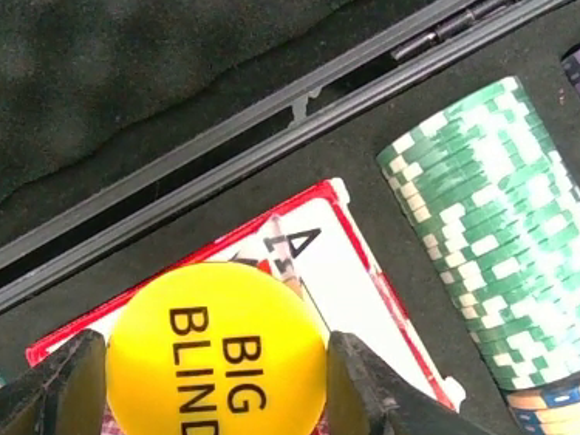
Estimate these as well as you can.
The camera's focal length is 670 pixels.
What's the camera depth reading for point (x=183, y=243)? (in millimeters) 172
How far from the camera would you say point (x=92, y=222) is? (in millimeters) 172
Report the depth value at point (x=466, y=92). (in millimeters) 171
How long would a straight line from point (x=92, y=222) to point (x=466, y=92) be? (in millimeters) 100
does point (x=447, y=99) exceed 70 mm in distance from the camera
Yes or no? yes
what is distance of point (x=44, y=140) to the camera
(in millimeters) 174
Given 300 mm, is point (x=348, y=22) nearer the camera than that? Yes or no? yes
